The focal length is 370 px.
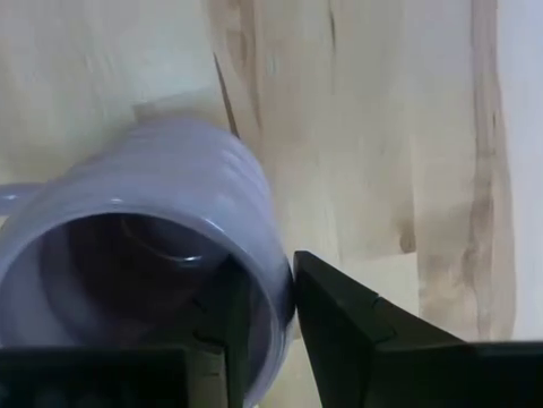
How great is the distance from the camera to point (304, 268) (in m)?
0.095

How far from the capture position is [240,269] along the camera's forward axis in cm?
8.9

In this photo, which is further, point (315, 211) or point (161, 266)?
point (315, 211)

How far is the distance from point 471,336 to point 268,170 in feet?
0.547

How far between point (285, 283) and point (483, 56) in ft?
0.511

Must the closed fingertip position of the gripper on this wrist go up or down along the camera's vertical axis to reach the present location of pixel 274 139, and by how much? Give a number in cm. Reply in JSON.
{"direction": "up", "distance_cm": 5.0}

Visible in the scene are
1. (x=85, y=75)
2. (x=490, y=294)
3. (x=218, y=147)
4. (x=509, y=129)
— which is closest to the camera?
(x=218, y=147)

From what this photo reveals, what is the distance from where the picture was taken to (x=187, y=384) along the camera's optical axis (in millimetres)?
35

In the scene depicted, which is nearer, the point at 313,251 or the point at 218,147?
the point at 218,147

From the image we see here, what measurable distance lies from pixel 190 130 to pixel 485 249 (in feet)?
0.579

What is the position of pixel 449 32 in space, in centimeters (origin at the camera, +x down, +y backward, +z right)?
(-7.9, -17.4, 8.2)

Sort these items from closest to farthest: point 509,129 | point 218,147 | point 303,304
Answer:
point 303,304 → point 218,147 → point 509,129

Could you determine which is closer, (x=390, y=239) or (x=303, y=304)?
(x=303, y=304)

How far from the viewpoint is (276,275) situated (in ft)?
0.304

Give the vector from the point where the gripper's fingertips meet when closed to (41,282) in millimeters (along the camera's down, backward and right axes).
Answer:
(6, 0, -75)

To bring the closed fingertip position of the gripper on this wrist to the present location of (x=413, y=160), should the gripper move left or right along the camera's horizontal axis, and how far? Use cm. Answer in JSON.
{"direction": "right", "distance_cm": 7.0}

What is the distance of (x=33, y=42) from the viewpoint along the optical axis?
157 mm

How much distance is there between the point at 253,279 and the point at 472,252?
0.566 ft

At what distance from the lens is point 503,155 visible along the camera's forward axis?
0.647 ft

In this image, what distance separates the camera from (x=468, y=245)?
214mm

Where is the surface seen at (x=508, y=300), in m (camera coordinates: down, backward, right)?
(0.058, -0.229, 0.142)

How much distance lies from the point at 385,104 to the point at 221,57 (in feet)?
0.269

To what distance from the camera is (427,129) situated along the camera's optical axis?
7.43 inches

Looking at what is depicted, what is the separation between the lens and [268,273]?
0.296 feet

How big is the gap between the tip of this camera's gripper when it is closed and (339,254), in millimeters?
105

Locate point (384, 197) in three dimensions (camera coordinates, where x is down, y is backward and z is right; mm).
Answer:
(-3, -199, 59)

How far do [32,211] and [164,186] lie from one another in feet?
0.101
